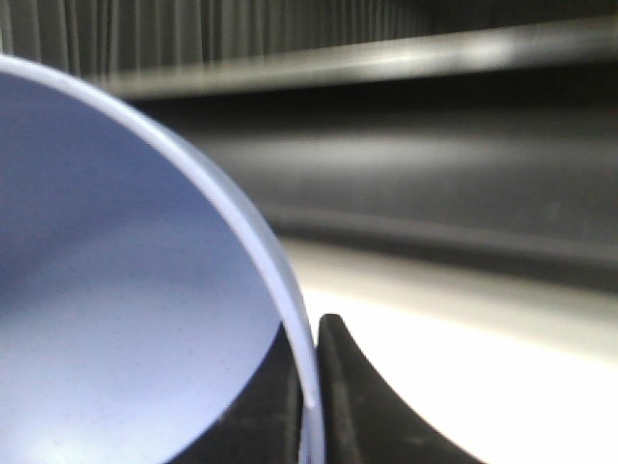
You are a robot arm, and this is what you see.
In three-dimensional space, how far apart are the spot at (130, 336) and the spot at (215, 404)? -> Best guess: 3.4 cm.
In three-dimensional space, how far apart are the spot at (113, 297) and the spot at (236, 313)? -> Best guess: 4.0 cm.
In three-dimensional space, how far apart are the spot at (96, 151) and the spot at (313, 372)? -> Best guess: 8.4 cm.
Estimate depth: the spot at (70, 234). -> Roughly 14.7 cm from the viewpoint.
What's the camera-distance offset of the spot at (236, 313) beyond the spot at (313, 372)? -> About 5.3 cm.
